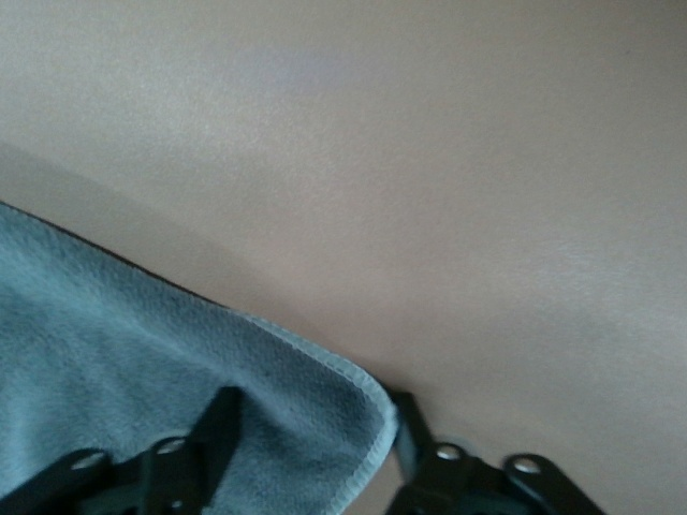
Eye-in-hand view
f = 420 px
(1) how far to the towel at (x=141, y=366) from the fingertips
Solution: 68 mm away.
